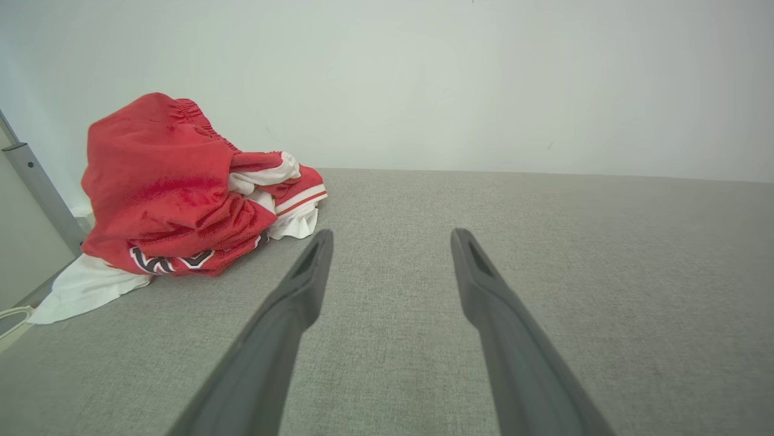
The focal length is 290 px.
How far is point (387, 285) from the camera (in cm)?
24.7
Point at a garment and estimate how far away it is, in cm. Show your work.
Pixel: (175, 193)
Endpoints: (131, 103), (182, 274)
Apparent span = sqrt((182 - 131)**2 + (274 - 103)**2) = 178 px
Physical span ~ 14.9 cm
Distance from the camera = focal length * physical span / apparent span = 290 * 14.9 / 178 = 24.3 cm
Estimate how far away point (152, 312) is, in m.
0.24
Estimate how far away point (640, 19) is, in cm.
47.2
